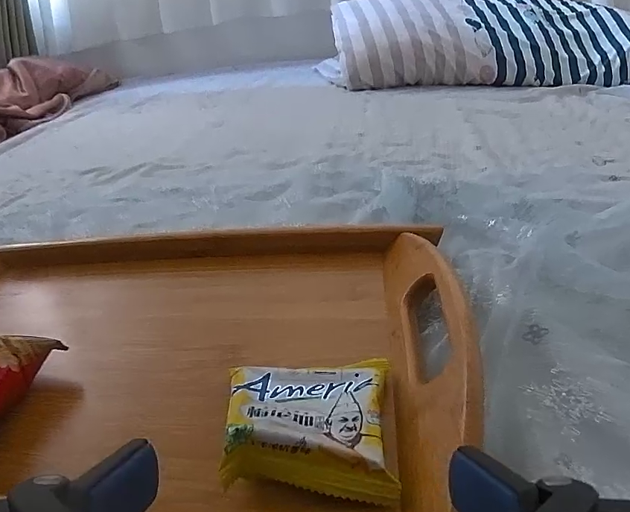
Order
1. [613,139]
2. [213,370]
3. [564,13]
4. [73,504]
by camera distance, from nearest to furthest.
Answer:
[73,504] < [213,370] < [613,139] < [564,13]

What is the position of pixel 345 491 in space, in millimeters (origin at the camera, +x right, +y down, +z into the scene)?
(11, 83, 184)

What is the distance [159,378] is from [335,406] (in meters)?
0.103

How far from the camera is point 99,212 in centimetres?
51.6

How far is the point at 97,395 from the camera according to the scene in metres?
0.257

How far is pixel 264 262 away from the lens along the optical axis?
373 mm

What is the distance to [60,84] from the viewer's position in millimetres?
1347

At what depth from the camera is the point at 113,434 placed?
0.233 m

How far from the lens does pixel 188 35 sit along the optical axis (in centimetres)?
156.2

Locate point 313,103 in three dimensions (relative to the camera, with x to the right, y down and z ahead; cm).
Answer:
(-0.3, -26.6, 94.9)

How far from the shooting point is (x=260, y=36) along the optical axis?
154.4cm

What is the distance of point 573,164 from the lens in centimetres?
58.9

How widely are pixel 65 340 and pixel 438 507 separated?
9.25 inches

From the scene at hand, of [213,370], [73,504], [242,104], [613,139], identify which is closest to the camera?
[73,504]

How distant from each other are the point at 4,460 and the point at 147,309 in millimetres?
134

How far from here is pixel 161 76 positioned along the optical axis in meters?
1.611

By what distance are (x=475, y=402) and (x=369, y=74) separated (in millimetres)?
951

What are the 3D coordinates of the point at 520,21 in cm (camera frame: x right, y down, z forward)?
(45.8, -53.7, 111.5)

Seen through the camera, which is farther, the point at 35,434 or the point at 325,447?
the point at 35,434

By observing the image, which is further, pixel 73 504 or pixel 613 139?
pixel 613 139

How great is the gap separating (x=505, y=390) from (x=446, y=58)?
95.5 cm

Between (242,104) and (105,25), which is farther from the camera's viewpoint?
(105,25)

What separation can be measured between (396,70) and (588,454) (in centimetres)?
96.9
